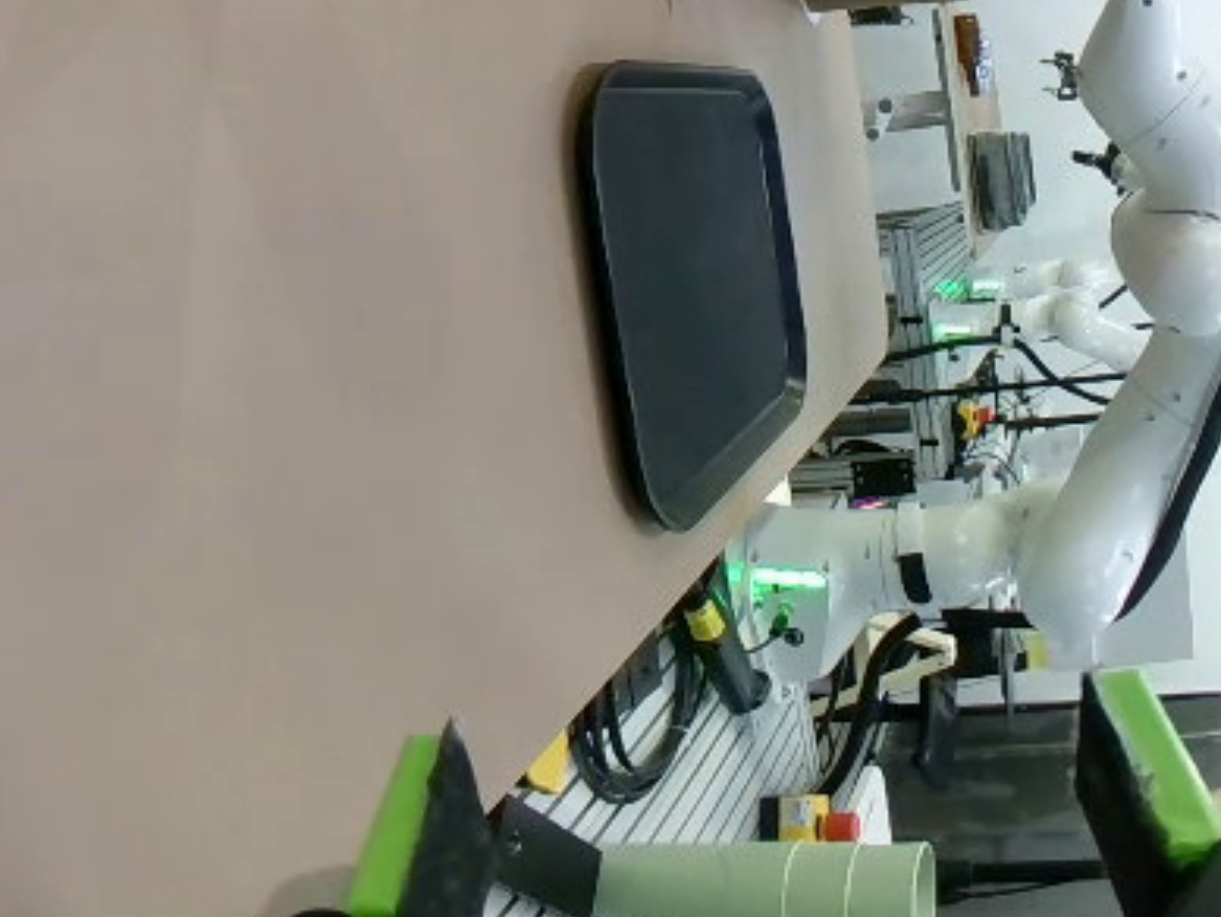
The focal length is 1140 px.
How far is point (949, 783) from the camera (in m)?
4.27
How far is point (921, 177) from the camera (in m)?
2.81
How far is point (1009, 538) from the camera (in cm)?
105.7
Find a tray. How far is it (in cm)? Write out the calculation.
Location: (695, 287)
Endpoints: (664, 65), (722, 498)
Apparent size = sqrt((722 - 664)**2 + (498 - 65)**2) = 437 px
Real size ~ 28.0 cm
Distance = focal length * real size / apparent size = 1140 * 28.0 / 437 = 73.0 cm
